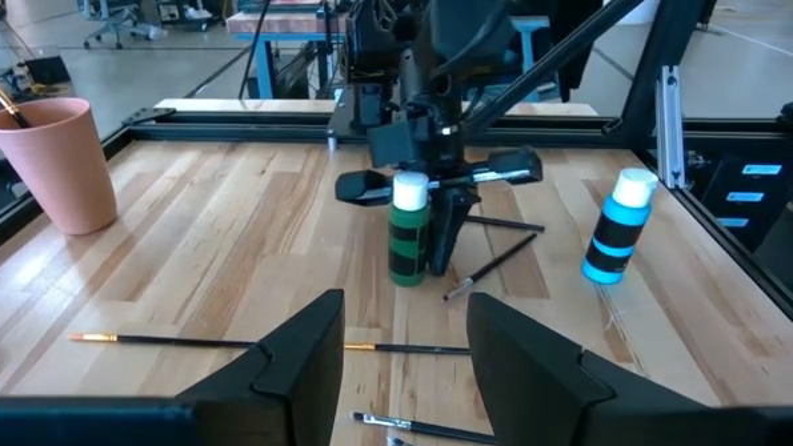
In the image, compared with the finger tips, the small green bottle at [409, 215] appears higher.
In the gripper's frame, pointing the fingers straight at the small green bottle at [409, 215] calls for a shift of 2 cm right and 4 cm down.
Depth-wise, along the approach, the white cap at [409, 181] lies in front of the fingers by 24 cm.
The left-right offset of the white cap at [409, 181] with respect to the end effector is 2 cm right.
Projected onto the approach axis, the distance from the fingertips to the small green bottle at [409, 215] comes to 24 cm.
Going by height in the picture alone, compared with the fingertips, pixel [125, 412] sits lower.
